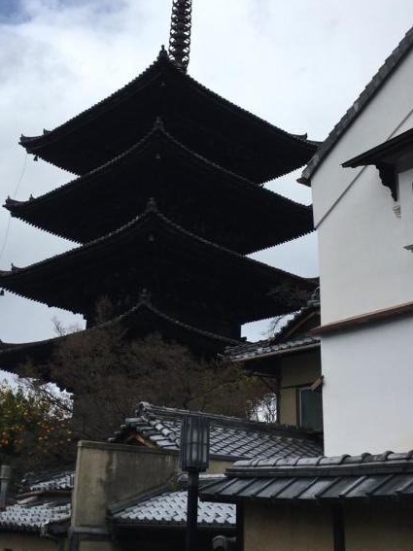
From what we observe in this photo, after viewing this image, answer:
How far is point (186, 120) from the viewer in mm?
28956

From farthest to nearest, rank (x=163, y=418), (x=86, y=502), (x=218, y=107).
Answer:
(x=218, y=107) > (x=163, y=418) > (x=86, y=502)

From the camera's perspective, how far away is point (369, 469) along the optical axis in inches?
244

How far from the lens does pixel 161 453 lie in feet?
40.4

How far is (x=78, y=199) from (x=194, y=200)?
15.2ft

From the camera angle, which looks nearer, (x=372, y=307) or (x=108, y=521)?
(x=372, y=307)

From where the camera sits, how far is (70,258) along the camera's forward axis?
1049 inches

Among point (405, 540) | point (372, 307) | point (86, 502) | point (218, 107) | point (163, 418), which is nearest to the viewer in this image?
point (405, 540)

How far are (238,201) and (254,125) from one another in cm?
310

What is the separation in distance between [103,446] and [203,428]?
430 centimetres

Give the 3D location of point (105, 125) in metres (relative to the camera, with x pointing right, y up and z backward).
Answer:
(-4.03, 5.97, -29.35)

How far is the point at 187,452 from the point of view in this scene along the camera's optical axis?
746cm

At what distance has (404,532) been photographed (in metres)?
5.95

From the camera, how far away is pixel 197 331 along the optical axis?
82.6ft

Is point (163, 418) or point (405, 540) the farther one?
point (163, 418)

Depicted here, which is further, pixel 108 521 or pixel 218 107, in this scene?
pixel 218 107

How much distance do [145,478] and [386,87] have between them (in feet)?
22.5

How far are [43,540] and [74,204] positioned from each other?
19.4 m

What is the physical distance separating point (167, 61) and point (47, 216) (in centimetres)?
868

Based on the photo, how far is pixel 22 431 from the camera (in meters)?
25.3

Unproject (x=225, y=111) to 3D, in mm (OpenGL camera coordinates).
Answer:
(753, 6333, -28454)

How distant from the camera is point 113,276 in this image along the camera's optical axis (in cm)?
2776

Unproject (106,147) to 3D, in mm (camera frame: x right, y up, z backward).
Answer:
(-4194, 5373, -30881)
